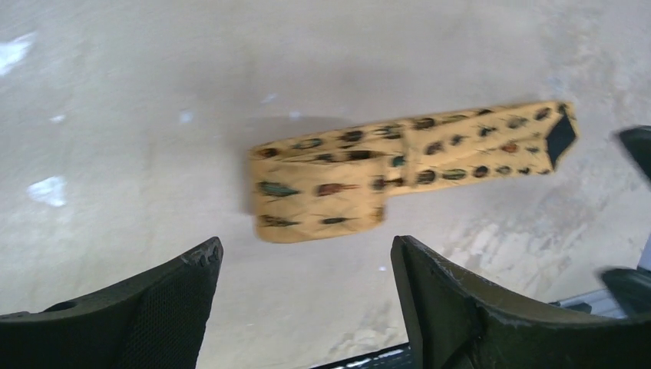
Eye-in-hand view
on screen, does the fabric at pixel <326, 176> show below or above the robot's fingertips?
above
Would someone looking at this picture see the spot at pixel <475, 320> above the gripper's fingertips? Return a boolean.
false
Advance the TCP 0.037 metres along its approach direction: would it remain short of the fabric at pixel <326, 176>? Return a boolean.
true
